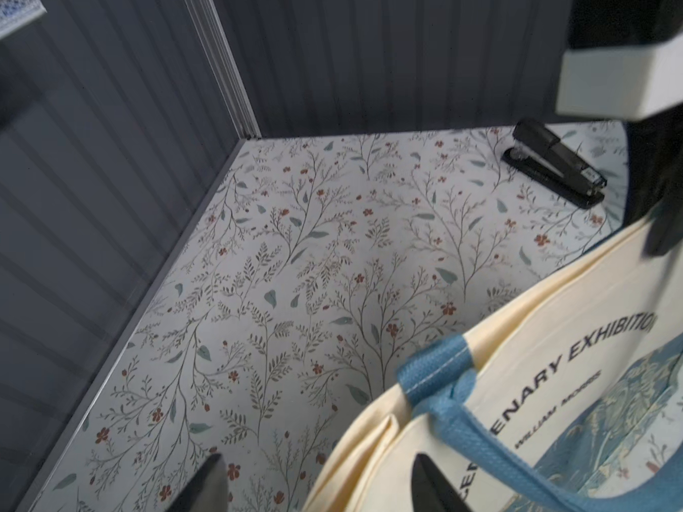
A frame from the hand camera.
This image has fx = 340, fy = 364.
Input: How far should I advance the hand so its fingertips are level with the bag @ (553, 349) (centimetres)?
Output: 6.2 cm
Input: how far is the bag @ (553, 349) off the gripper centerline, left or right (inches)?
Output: 4.3 in right
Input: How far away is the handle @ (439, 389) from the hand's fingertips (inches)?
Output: 2.0 in
